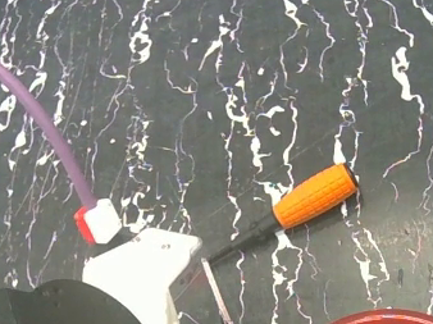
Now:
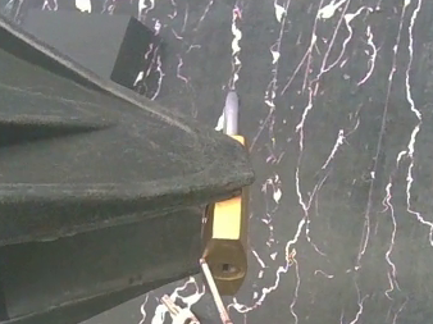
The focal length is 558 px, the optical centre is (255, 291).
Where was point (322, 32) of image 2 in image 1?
[39, 173]
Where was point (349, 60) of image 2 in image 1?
[57, 188]
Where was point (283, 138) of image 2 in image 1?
[17, 244]
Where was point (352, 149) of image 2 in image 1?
[62, 242]
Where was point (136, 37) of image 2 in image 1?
out of view
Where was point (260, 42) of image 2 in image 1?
out of view
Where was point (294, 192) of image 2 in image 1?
[26, 278]
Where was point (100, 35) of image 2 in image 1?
out of view
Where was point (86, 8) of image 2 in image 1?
out of view
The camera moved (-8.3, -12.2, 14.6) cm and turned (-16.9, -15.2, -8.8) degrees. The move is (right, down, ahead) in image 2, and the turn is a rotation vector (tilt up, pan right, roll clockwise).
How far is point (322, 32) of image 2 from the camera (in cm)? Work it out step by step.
Same point in image 1: (39, 173)
Lens distortion: small
With the camera's turn undone = (39, 173) rotated by (16.9, 15.2, 8.8) degrees = (216, -26)
Shift in x = 216 - 322 = -106 px
Pixels from centre = 216 - 255 = -39 px
Depth = (focal length * move right - pixels from centre * move ahead) / shift = (558 * (-8.3) - (-39) * 14.6) / (-106) = (-4631.4 - (-569.4)) / (-106) = -4062 / (-106) = 38.3 cm
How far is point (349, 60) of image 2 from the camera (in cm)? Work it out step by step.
Same point in image 1: (57, 188)
Lens distortion: small
With the camera's turn undone = (57, 188) rotated by (16.9, 15.2, 8.8) degrees = (232, -7)
Shift in x = 232 - 349 = -117 px
Pixels from centre = 232 - 255 = -23 px
Depth = (focal length * move right - pixels from centre * move ahead) / shift = (558 * (-8.3) - (-23) * 14.6) / (-117) = (-4631.4 - (-335.8)) / (-117) = -4295.6 / (-117) = 36.7 cm
